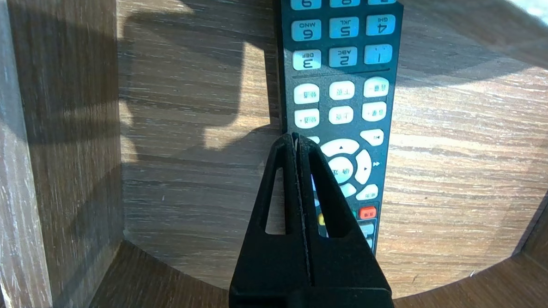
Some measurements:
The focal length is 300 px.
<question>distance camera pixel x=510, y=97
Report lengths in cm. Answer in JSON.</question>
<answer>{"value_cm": 15.7}</answer>
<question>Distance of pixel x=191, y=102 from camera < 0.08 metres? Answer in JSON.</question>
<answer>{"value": false}</answer>
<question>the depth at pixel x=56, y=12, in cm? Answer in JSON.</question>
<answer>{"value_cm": 7.9}</answer>
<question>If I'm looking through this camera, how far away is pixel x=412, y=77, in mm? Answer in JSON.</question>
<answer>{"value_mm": 146}</answer>
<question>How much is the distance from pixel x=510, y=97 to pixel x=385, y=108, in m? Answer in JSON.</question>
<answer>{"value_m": 0.082}</answer>
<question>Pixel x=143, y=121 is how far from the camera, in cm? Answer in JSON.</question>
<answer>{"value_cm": 13.7}</answer>
